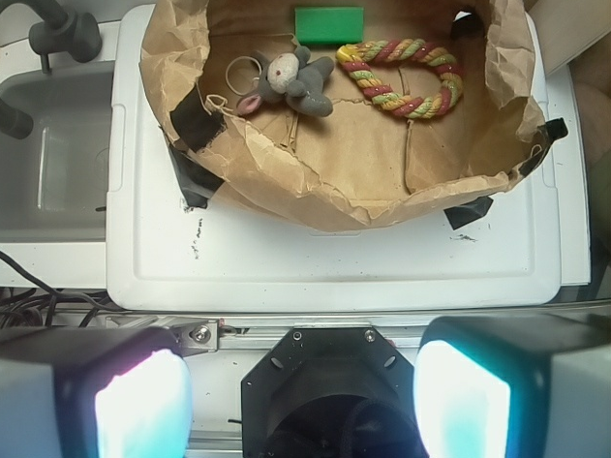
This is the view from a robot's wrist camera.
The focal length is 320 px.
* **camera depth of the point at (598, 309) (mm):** 289
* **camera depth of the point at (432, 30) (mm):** 290
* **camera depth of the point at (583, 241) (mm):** 295
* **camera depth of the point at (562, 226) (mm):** 295
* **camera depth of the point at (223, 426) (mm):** 290
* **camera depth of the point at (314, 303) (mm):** 279
